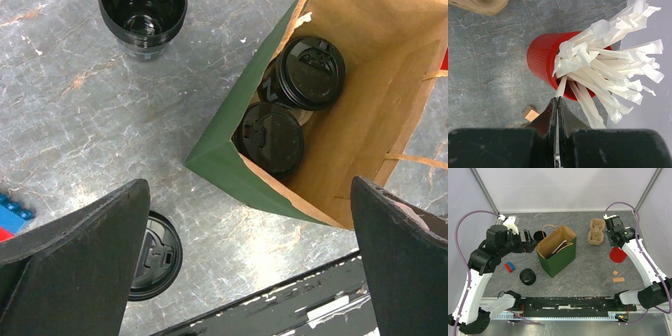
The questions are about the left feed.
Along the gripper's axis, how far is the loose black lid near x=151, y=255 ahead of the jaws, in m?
Around 0.069m to go.
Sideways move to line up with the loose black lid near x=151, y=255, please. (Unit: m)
Approximately 0.110m to the left.
